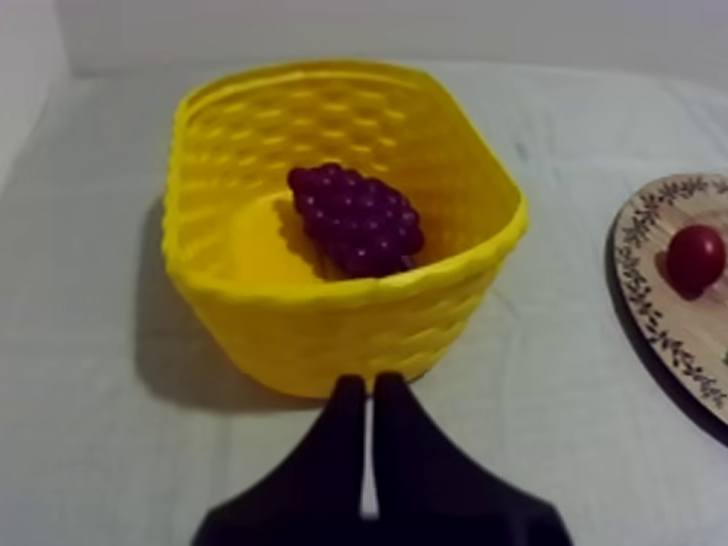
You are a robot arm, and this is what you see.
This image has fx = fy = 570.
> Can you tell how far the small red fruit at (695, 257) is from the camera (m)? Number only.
0.38
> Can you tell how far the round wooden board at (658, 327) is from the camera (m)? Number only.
0.36
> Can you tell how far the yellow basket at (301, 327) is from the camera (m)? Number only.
0.26
